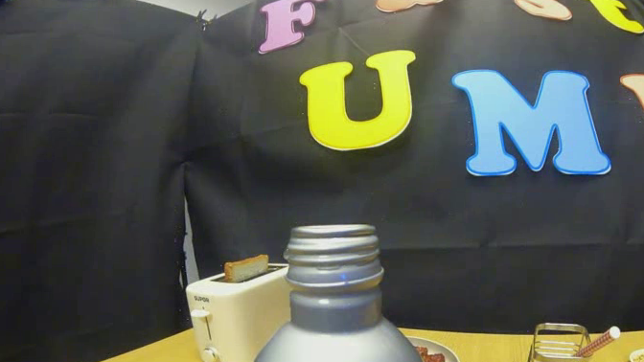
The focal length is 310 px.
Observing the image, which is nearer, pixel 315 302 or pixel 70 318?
pixel 315 302

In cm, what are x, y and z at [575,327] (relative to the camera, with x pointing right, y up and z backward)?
(31.1, -17.6, -24.7)

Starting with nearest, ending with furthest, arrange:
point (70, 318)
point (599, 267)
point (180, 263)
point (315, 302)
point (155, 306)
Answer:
point (315, 302) → point (599, 267) → point (70, 318) → point (155, 306) → point (180, 263)

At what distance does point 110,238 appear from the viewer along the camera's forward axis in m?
0.805

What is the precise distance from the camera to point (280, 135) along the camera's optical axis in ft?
2.735

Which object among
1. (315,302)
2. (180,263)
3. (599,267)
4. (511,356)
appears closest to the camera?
(315,302)

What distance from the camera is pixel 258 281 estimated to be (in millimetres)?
453

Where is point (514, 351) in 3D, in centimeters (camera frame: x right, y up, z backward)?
(30.4, -28.3, -35.0)

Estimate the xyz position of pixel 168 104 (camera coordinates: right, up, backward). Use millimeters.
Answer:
(-564, 362, -1057)

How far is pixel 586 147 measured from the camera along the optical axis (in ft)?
1.537

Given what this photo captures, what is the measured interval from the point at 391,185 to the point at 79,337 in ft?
3.299

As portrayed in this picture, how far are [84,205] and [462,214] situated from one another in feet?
3.342

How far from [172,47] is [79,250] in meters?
0.954

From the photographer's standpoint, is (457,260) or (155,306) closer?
(457,260)

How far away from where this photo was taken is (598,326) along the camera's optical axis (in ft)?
1.255

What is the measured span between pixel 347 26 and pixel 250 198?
2.088 feet

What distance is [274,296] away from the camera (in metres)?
0.467

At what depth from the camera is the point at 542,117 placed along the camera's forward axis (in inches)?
20.60

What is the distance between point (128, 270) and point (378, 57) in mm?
991

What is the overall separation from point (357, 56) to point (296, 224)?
0.525 m

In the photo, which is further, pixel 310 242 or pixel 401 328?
pixel 401 328

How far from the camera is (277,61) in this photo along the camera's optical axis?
0.898m

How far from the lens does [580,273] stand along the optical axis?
435 mm
